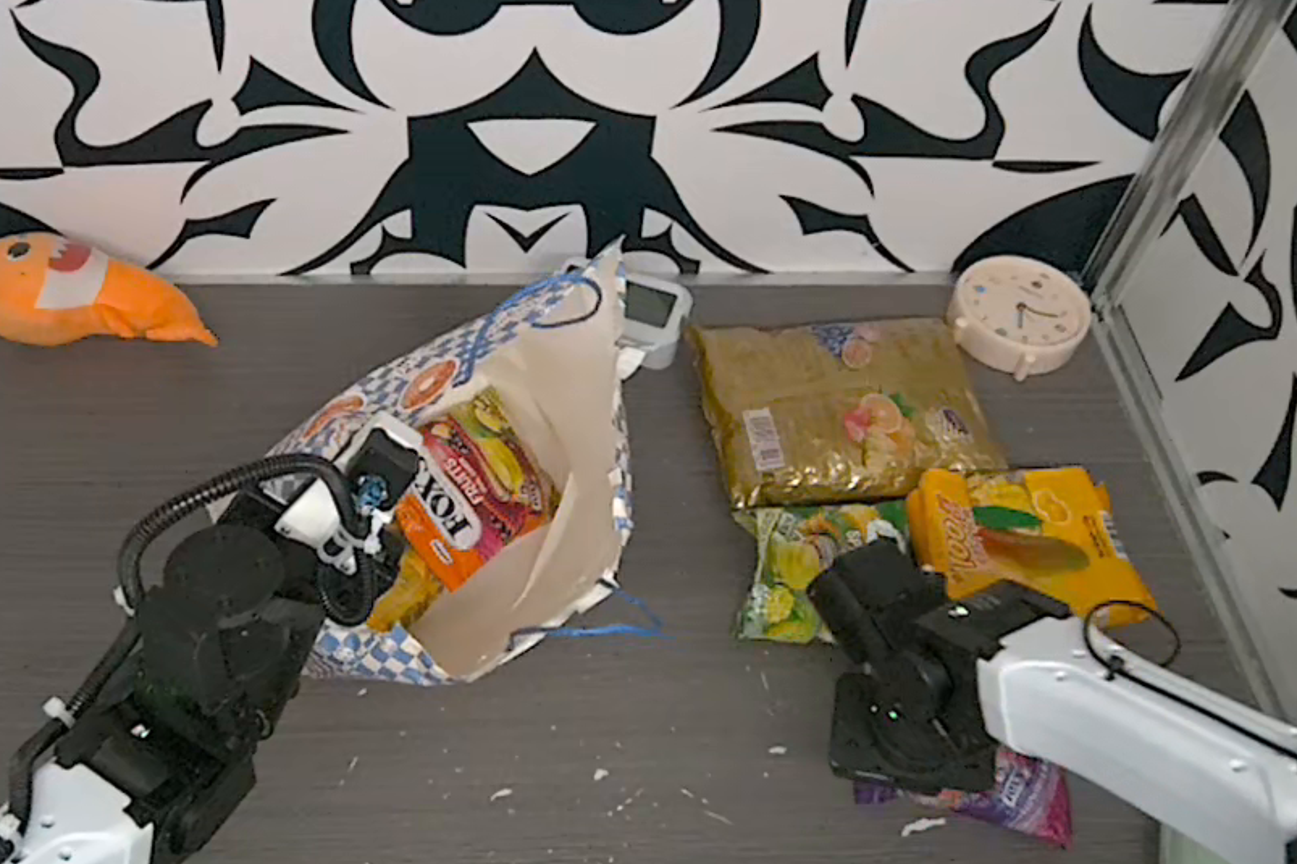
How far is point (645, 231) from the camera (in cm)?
124.5
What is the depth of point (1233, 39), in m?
1.04
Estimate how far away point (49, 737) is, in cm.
60.9
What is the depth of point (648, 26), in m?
1.07
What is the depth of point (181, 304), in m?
1.16
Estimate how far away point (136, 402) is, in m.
1.14
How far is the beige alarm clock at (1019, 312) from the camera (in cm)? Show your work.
Endpoints: (971, 264), (1067, 360)
Physical size ≈ 13.1 cm
Size in the image = √((1067 - 971)² + (360 - 264)²) = 136 px
Focal length ≈ 1220 px
Distance = focal length × physical size / size in the image = 1220 × 13.1 / 136 = 117.5 cm
